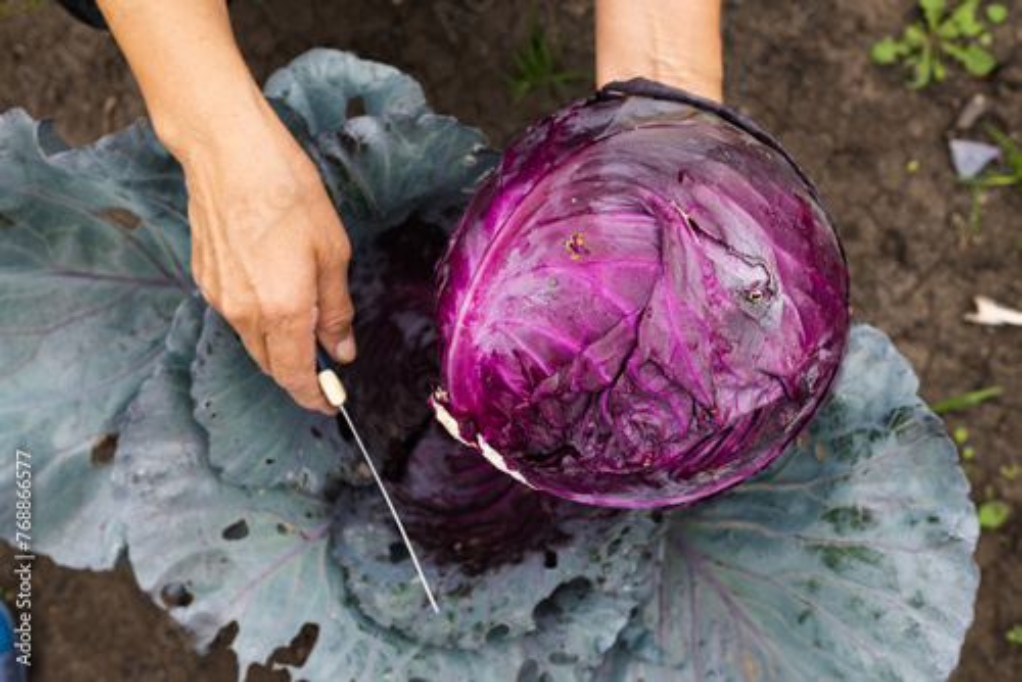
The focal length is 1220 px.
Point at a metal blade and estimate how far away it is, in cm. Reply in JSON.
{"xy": [391, 509], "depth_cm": 71.5}
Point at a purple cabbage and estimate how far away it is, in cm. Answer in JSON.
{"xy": [638, 301], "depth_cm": 55.8}
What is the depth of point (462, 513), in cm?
76.3
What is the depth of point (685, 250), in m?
0.55
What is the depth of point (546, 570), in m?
0.71
